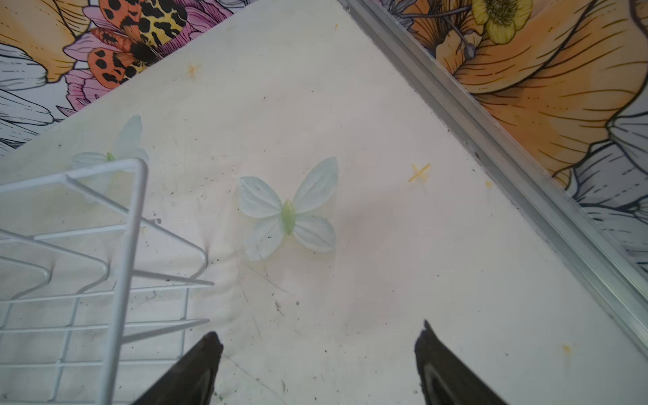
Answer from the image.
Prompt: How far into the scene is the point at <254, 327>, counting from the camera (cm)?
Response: 19.0 cm

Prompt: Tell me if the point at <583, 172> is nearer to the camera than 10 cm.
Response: no

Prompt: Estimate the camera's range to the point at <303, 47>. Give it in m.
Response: 0.271 m

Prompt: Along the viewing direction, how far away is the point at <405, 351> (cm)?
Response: 16.6 cm

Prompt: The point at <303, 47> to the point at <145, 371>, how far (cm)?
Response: 35.0 cm

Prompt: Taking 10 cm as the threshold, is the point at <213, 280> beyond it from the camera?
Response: yes

